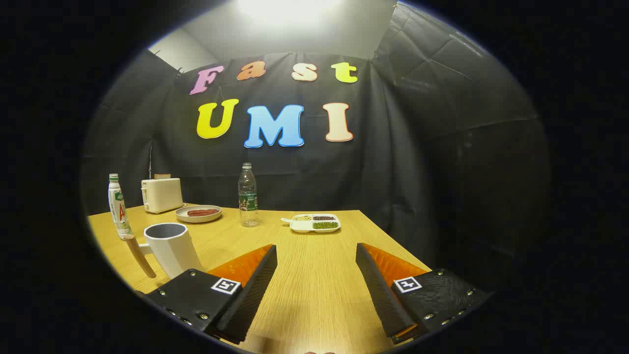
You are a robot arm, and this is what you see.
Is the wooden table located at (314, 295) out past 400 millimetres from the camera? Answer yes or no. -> no
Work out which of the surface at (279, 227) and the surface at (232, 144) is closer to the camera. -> the surface at (279, 227)
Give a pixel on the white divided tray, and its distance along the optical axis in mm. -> (314, 222), 456 millimetres
